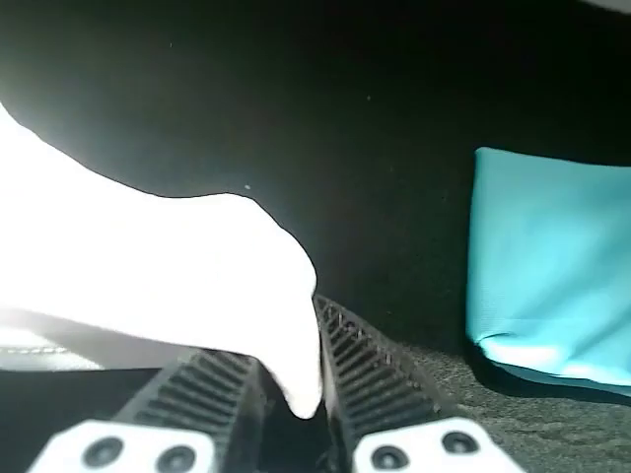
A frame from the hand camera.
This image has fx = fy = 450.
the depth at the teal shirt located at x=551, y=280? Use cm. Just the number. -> 25.5
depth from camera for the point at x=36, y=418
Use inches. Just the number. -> 10.6
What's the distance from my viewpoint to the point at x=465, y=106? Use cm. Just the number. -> 30.2
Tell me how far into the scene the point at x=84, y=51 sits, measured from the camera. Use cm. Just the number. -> 31.0
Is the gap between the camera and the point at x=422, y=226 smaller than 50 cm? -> yes
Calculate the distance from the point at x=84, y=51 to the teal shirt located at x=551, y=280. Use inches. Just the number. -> 13.2
